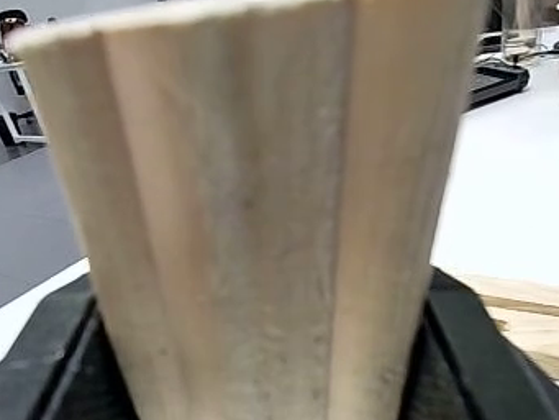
Give the 3D distance separating the spot at pixel (92, 414) and the spot at pixel (92, 360). -> 0.007 metres
Let me know whether the spot at pixel (79, 340) is farther from the camera than 0.03 metres. Reply YES or NO. -> YES
Can you tell how far the spot at pixel (92, 414) is from the camera? -> 0.061 metres
What depth does the camera see the spot at pixel (92, 360) at? -> 0.062 metres
What's the camera's distance to the spot at pixel (28, 343)? -> 0.062 metres
How much is the distance from the spot at pixel (79, 340) to the spot at pixel (195, 419)? -> 0.018 metres
